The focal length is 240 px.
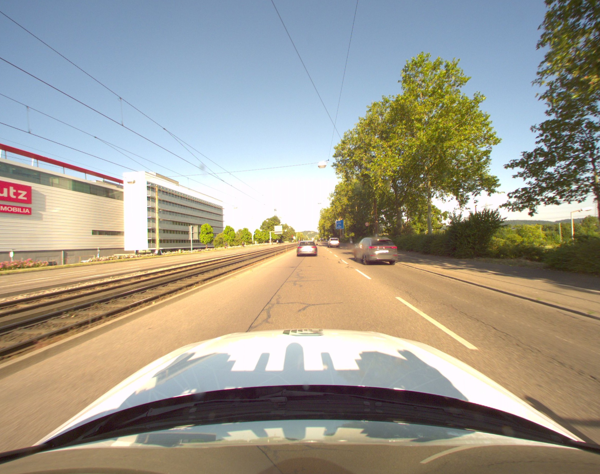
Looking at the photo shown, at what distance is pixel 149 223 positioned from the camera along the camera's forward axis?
7916cm

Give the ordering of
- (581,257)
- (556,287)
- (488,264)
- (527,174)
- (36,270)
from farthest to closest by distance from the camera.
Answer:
(36,270) → (488,264) → (527,174) → (581,257) → (556,287)

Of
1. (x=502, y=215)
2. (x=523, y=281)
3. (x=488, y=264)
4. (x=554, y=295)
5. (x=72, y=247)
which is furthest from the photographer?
(x=72, y=247)

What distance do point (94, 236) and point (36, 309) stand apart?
92558 mm

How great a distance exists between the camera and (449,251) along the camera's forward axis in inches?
677

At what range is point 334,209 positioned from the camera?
178 feet

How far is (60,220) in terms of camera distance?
224 feet

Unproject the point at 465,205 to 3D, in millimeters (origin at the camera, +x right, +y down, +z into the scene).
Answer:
(15445, -2864, 22783)

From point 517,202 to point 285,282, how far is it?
10.7m

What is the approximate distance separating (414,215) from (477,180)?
8915 mm

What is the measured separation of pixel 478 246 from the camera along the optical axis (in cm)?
1533

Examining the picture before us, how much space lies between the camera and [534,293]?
6.51m

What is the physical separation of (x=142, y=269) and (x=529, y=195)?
873 inches

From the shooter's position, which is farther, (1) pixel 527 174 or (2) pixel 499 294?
(1) pixel 527 174

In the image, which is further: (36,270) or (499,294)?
(36,270)

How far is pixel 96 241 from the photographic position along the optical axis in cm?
7867

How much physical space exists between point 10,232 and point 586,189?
92.6m

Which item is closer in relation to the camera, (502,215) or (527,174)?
(527,174)

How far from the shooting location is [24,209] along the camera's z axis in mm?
59924

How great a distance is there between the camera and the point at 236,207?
47.3 m

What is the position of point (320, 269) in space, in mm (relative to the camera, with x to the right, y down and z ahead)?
(1044, 1622, 12334)

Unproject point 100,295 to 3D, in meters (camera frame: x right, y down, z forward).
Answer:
(-6.64, 1.93, 8.12)

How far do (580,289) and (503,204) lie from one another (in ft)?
17.4
